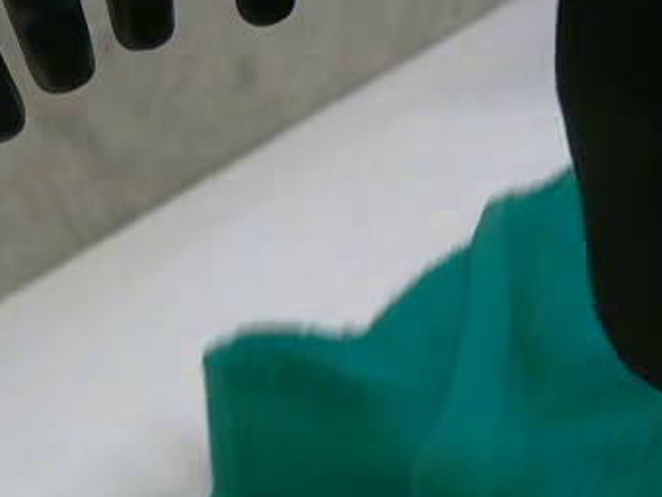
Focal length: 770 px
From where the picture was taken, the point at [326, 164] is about 23.3 inches away.
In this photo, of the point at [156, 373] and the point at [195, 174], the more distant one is the point at [195, 174].
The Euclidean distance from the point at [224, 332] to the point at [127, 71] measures 15.1 inches.
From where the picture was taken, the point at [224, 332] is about 15.0 inches away.
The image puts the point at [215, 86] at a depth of 28.8 inches.
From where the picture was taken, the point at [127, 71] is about 26.9 inches away.
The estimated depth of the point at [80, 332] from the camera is 18.5 inches.
